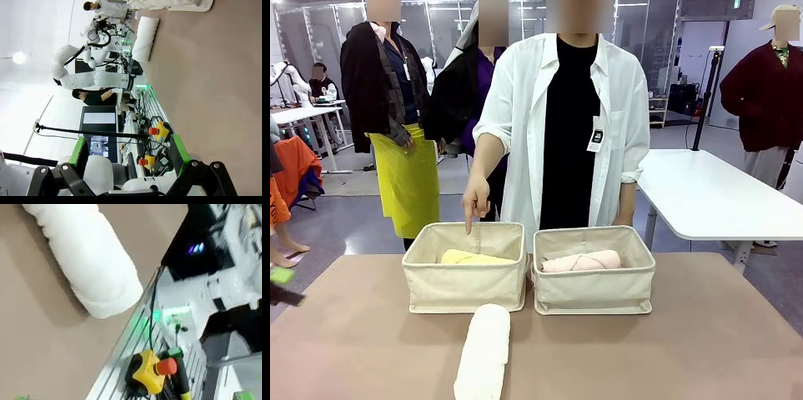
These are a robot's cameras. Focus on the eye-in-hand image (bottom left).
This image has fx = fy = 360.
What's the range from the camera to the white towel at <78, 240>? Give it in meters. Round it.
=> Approximately 0.42 m
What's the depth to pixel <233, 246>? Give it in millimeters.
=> Approximately 2037 mm
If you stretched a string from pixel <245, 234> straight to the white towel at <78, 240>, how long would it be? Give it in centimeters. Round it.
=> Approximately 229 cm
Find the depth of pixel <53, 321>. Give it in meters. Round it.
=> Approximately 0.43 m
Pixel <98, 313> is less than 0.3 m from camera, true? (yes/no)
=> No
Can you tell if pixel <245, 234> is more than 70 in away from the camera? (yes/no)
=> Yes
